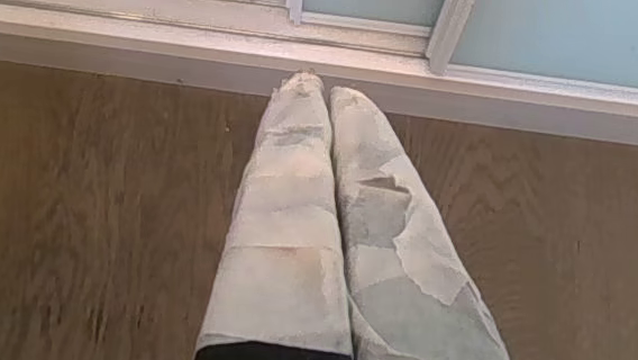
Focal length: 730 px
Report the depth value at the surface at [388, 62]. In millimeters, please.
Roughly 772 millimeters.
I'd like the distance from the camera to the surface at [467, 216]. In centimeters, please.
Roughly 80 centimeters.
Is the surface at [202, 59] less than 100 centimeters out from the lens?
Yes.
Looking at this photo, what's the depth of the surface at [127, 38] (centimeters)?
Roughly 76 centimeters.
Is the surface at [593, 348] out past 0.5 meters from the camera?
Yes.
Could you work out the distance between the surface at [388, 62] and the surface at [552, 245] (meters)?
Roughly 0.26 meters.
